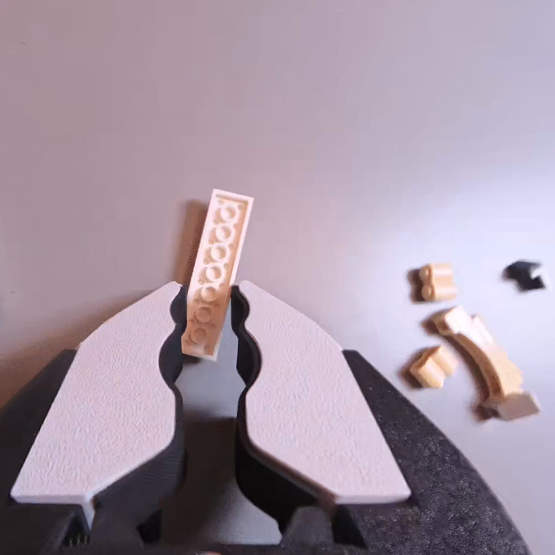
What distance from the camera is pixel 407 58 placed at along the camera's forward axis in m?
0.203

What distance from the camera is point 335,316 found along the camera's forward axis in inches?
6.43

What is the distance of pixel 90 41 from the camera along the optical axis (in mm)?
156

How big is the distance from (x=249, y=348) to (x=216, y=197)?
74mm

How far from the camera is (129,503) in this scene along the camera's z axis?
61mm

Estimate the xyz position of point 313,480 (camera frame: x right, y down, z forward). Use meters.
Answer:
(0.006, 0.035, 0.065)

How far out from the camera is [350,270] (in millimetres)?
170

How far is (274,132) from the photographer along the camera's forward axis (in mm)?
173

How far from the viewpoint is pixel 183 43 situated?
0.554 feet

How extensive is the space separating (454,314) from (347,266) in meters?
0.047

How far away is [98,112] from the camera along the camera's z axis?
150 millimetres

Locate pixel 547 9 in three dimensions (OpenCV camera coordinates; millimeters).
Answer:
(132, -134, 236)

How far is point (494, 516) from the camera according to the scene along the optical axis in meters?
0.064

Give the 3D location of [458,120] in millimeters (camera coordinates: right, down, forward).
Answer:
(80, -71, 204)
